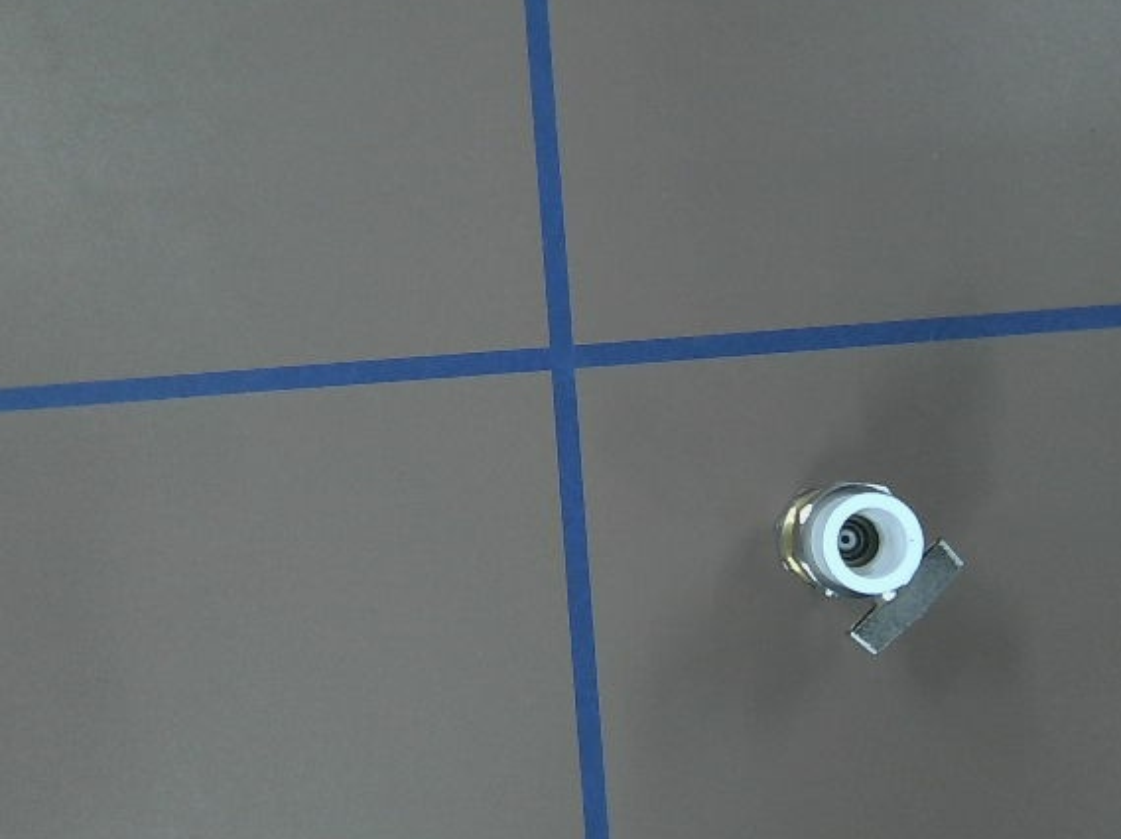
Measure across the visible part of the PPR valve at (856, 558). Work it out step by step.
Actual size: about 4.2 cm
Edges: (822, 592), (909, 507)
Apparent size = sqrt((909 - 822)^2 + (592 - 507)^2) = 122 px
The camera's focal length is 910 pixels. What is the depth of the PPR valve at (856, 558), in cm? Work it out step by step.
Depth = focal length * actual size / apparent size = 910 * 4.2 / 122 = 31.3 cm
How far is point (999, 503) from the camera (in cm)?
39.4
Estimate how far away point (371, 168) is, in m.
0.397
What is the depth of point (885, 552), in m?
0.315
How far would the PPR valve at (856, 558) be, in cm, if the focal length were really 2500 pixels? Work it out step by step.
Depth = focal length * actual size / apparent size = 2500 * 4.2 / 122 = 86.1 cm
